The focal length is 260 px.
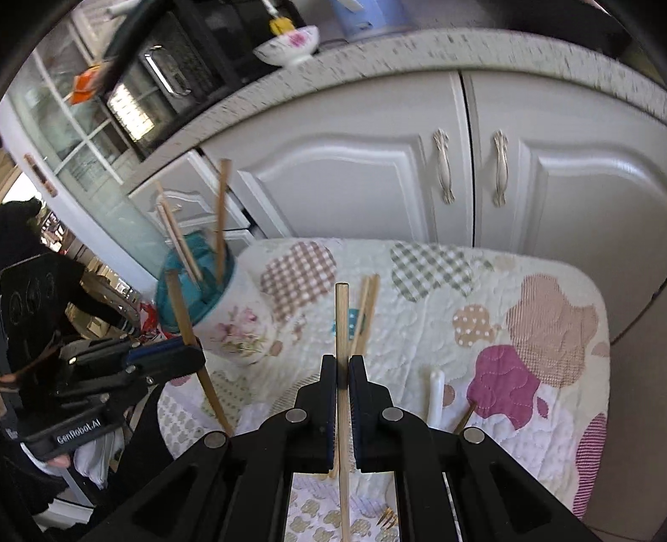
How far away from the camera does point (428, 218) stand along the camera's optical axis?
0.37 metres

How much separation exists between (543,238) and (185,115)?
0.74 meters

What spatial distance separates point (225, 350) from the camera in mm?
265

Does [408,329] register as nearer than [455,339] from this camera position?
No

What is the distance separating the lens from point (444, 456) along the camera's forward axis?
56mm

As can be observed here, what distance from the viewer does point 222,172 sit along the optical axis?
7.05 inches

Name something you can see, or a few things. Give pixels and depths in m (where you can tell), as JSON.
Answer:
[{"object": "fork", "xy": [387, 517], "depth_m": 0.147}, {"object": "quilt", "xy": [482, 293], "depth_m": 0.254}, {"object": "pale chopstick", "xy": [342, 336]}]

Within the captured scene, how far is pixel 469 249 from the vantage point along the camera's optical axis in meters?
0.29

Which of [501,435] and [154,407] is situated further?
[154,407]

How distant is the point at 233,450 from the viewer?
0.06m

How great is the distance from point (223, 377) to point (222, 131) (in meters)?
0.37

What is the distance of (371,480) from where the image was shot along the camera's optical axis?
17.7 cm

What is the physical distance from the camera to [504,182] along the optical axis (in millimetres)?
260

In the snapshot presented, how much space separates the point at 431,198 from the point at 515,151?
143 millimetres

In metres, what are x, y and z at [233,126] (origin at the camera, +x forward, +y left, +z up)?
(0.343, 0.155, 0.229)

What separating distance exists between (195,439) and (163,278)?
0.22m

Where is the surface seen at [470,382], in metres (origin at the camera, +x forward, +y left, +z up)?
(0.204, -0.129, -0.101)

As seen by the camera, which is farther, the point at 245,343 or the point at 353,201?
the point at 353,201
